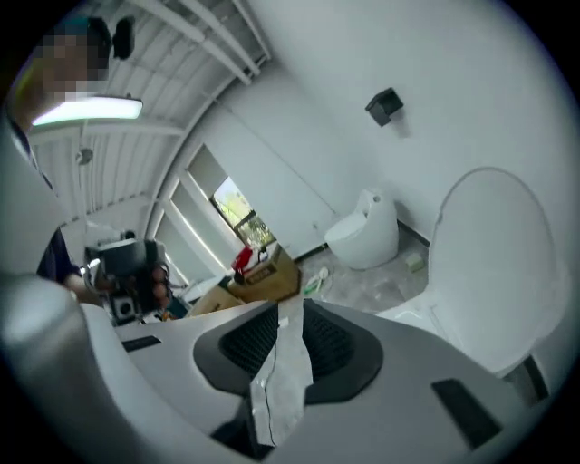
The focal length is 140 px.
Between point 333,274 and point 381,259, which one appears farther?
point 333,274

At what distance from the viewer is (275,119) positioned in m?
1.429

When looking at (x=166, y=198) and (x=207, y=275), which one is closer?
(x=166, y=198)

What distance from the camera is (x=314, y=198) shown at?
180.2cm

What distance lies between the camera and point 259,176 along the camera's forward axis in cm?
178.2

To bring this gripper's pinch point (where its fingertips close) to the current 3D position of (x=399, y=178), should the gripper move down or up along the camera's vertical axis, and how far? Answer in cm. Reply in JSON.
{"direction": "up", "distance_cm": 47.5}

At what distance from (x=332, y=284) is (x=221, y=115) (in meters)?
2.635

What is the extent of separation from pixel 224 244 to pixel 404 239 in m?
2.858

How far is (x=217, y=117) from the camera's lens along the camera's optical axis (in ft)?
4.839

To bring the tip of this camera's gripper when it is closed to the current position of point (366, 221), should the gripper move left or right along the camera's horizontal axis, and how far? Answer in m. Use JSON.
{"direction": "right", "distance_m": 0.589}

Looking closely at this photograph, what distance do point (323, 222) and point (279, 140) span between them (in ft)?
4.134

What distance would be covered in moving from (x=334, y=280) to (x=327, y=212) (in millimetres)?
926

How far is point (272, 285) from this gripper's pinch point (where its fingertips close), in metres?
1.531

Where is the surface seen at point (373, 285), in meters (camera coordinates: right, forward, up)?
(0.701, 1.002, -0.431)

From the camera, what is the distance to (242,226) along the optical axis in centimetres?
251.8

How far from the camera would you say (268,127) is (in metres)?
1.487

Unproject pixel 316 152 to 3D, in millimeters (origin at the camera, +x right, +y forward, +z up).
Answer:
(333, 1544, 1024)

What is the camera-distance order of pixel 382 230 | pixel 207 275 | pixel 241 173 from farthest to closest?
pixel 207 275 → pixel 241 173 → pixel 382 230

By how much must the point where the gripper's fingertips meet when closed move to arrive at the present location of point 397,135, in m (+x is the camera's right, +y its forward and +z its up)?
(0.610, 0.442, 0.610)

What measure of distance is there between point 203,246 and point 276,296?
84.26 inches

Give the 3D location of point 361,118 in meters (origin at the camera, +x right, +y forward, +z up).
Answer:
(0.522, 0.757, 0.855)

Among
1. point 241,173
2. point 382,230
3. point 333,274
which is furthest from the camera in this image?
point 241,173

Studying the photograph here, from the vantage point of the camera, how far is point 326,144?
4.847 feet

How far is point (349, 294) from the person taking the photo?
3.636 ft

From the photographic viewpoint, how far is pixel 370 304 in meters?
0.892

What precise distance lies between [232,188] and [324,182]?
5.028ft

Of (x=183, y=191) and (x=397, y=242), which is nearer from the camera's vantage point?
(x=397, y=242)
